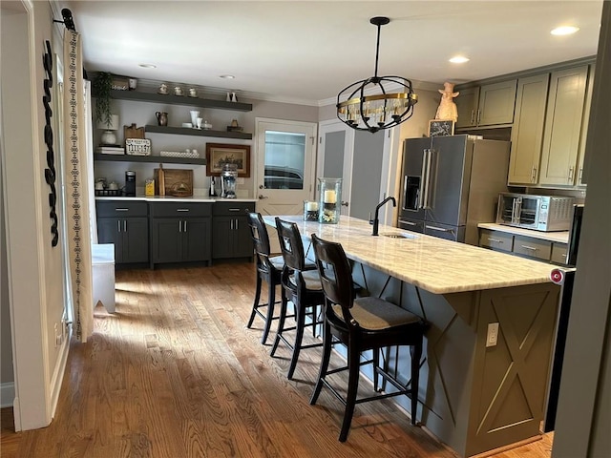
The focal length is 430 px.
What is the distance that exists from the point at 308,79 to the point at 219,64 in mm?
1071

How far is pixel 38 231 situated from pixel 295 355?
5.28ft

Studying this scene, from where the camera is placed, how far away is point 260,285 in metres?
3.46

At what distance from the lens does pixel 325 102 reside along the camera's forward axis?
627 centimetres

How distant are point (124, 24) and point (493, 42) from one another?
282cm

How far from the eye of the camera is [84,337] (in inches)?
119

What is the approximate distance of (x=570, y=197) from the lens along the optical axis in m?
4.07

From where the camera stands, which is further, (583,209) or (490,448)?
(490,448)

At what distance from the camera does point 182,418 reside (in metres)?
2.28

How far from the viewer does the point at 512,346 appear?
2049 millimetres

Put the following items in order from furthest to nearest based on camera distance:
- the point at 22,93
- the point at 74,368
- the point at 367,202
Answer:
the point at 367,202
the point at 74,368
the point at 22,93

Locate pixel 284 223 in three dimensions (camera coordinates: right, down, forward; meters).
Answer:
(-0.13, -0.03, 2.69)

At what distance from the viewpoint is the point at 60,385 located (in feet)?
8.19

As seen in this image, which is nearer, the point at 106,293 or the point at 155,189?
the point at 106,293

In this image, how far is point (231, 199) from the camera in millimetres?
5617

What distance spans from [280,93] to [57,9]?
3421mm

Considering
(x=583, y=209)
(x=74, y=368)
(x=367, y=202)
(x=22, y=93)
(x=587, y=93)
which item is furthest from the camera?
(x=367, y=202)

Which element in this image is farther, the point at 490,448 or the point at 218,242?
the point at 218,242

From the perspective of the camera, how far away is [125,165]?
18.0ft

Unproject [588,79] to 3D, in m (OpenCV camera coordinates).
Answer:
(2.41, -1.27, 3.63)

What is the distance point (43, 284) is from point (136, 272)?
3.21 meters

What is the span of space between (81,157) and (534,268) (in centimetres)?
284

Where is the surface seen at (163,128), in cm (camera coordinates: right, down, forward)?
(-182, -129, 546)
